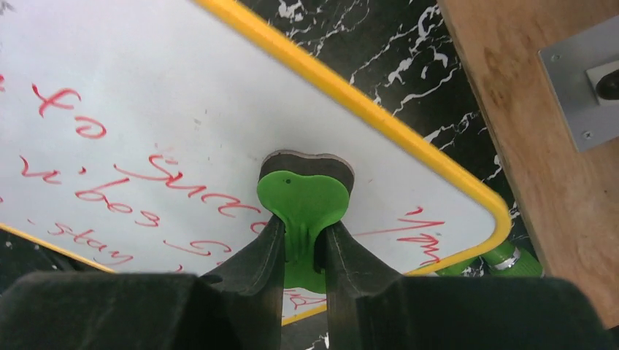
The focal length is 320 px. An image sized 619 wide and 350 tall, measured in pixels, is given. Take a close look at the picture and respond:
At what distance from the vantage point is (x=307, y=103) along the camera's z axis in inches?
4.44

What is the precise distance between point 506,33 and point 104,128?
1.055ft

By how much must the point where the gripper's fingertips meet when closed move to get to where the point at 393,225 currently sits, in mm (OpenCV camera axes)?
(48, 5, 4)

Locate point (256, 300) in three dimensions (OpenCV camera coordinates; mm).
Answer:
(-12, 28, 73)

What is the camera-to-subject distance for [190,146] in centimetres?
14.0

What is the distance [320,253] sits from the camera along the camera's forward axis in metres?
0.134

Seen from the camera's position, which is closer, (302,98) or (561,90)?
(302,98)

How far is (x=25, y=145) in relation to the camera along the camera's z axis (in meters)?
0.164

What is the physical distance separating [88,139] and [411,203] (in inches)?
6.08

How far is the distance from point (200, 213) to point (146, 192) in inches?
1.22

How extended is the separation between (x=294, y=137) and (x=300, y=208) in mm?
28

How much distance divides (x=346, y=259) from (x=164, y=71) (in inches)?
3.61

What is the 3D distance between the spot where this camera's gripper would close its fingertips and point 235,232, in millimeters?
53

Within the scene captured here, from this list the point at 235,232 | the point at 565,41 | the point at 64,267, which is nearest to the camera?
the point at 235,232

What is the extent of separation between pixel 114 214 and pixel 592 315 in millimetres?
225

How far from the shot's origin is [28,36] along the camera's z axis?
0.114 m

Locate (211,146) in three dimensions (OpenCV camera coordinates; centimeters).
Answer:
(-4.3, -1.4, 13.7)

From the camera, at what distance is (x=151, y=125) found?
13.5 cm

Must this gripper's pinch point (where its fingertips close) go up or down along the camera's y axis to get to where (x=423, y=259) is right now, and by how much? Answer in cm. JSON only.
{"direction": "down", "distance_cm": 2.6}

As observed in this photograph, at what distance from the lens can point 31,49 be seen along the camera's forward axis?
0.118m

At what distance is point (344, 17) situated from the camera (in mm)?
296

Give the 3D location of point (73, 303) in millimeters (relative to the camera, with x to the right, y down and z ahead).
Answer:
(-25, 13, 32)

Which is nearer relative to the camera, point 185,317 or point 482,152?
point 185,317

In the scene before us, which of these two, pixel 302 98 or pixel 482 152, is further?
pixel 482 152

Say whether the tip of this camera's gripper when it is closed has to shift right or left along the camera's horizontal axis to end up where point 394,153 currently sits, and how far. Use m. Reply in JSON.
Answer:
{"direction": "right", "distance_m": 0.040}

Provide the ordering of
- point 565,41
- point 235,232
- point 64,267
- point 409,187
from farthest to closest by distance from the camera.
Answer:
point 64,267, point 565,41, point 235,232, point 409,187

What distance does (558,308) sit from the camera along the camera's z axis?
0.105 ft
